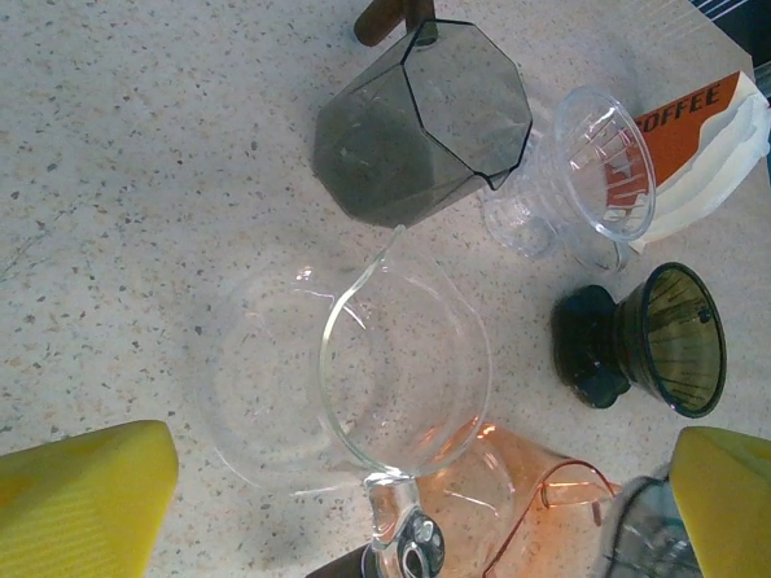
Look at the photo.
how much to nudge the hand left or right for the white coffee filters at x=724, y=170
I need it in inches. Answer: right 9.9
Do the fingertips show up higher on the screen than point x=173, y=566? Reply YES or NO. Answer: YES
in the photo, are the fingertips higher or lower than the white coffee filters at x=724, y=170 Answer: lower
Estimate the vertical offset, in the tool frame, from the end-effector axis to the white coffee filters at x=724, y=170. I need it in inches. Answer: down 1.8
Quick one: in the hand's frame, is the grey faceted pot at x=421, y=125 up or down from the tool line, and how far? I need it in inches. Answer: up 1.0
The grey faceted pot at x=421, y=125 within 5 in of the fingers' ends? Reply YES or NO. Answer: NO
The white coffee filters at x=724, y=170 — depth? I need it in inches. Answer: 16.4
